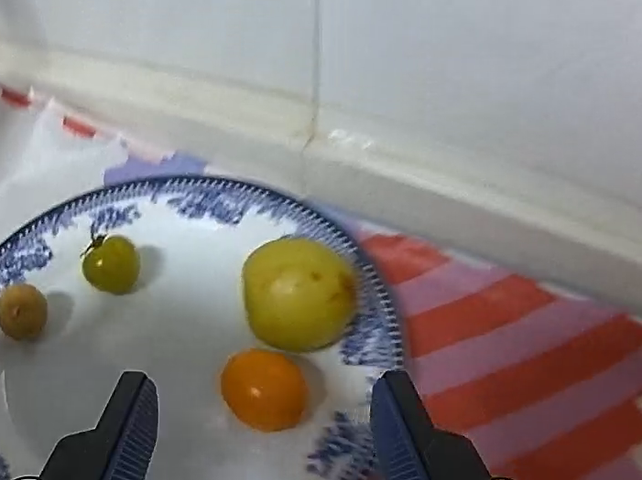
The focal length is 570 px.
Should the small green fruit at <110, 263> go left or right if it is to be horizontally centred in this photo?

right

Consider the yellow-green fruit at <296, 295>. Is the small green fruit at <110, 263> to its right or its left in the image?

left

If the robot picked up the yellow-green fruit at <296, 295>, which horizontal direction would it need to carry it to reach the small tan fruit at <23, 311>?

left

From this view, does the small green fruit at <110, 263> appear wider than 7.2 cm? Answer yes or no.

no

